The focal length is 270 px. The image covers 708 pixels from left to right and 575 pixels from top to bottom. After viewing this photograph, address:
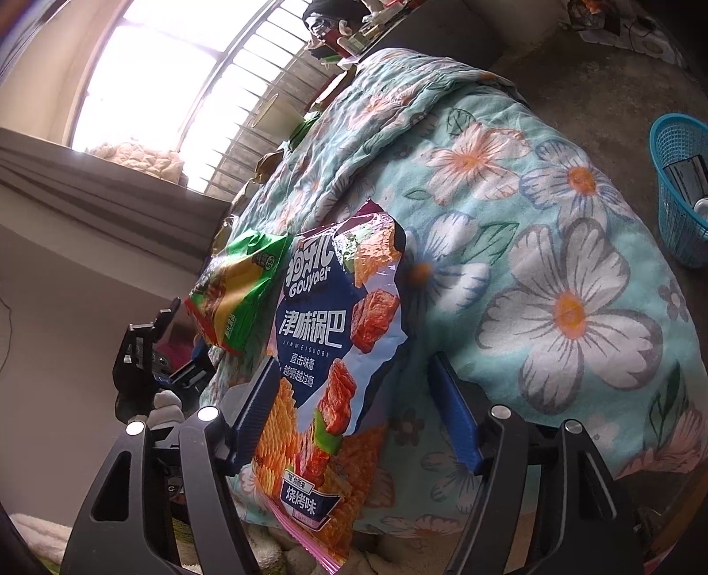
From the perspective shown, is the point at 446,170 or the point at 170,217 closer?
the point at 446,170

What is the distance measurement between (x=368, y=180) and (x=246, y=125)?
2.355 meters

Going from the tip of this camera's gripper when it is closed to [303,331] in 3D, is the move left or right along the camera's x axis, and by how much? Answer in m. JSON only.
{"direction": "left", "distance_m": 0.031}

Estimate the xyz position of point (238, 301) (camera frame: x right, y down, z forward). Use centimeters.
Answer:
(-11.1, 0.9, 25.2)

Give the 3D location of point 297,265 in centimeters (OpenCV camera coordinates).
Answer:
(-4.0, -2.0, 20.2)

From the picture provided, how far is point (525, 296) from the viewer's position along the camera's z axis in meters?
0.091

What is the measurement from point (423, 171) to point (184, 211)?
64.14 inches

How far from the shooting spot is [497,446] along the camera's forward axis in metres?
0.060

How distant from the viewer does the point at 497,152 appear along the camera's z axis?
12.3 cm

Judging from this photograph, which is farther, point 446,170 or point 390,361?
point 446,170

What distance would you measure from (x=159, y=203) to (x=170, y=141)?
3.592 feet

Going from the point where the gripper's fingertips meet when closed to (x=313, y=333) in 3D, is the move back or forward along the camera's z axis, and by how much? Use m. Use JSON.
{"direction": "forward", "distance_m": 0.028}

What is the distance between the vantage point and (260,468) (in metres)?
0.152

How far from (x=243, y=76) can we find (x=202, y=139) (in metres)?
0.663

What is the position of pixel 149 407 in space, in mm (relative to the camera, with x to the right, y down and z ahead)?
(-248, 142, 246)

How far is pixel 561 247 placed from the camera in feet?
0.275

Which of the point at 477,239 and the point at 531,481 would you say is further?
the point at 477,239

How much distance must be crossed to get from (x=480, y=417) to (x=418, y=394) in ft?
0.136

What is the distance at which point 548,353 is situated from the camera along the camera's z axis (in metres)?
0.076

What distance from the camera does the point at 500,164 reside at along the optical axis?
0.390ft

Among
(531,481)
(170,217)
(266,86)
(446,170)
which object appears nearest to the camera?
(531,481)

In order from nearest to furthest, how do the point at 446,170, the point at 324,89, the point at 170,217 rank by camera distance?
1. the point at 446,170
2. the point at 324,89
3. the point at 170,217

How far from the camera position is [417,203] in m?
0.158

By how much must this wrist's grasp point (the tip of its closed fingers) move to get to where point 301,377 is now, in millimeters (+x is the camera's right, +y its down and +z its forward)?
(-30, 13, 24)

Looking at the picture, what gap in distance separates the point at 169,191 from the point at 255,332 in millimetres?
1402

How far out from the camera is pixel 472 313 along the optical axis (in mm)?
106

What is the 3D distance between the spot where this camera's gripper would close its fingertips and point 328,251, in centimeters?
7.1
